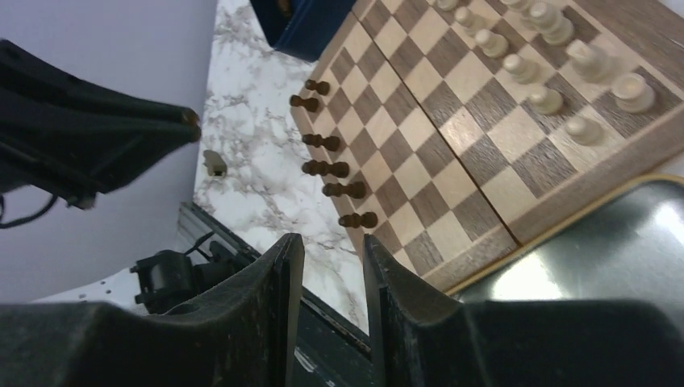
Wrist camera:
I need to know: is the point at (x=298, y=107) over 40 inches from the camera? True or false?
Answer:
False
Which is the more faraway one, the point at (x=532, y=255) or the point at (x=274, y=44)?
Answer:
point at (x=274, y=44)
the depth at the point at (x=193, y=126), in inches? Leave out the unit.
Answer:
10.3
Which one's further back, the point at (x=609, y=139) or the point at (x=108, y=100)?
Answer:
point at (x=108, y=100)
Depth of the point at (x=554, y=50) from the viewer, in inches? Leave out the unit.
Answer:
9.0
